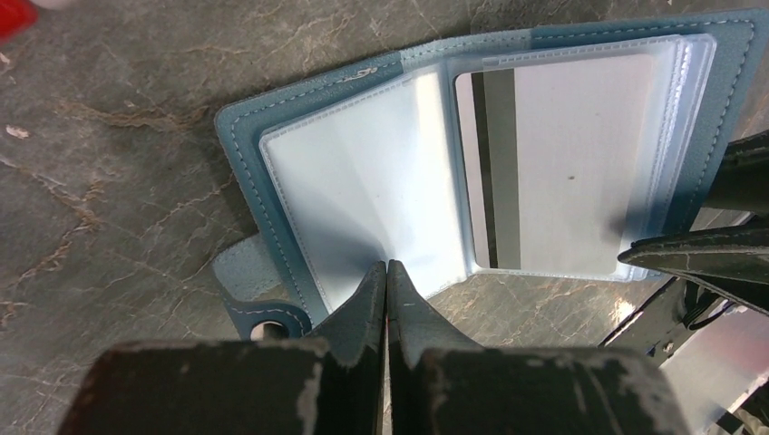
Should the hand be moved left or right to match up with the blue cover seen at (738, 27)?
Right.
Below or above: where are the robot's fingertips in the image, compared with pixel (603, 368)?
In the image, the robot's fingertips are above pixel (603, 368).
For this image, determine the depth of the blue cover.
9.8cm or so.
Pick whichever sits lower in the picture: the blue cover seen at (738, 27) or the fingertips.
In the picture, the fingertips appear lower than the blue cover seen at (738, 27).
